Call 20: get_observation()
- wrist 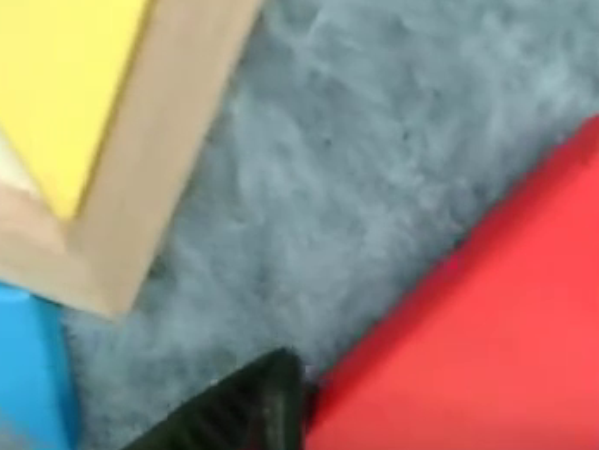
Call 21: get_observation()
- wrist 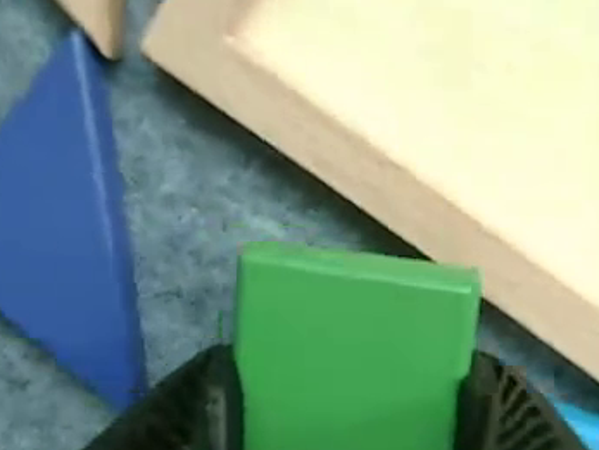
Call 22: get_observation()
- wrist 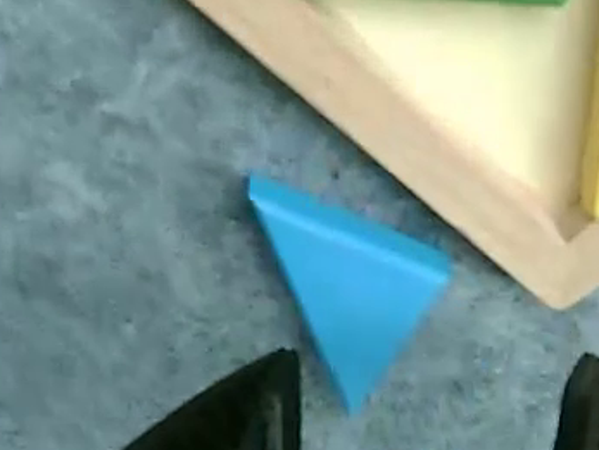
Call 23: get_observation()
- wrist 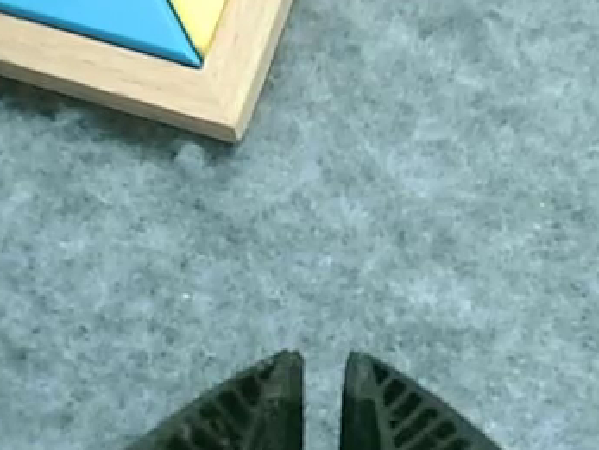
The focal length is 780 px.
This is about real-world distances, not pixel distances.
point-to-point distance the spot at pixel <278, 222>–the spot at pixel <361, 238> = 16 mm.
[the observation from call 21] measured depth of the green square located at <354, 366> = 115 mm.
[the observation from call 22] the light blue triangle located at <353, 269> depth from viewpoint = 118 mm.
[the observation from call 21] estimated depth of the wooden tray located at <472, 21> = 120 mm.
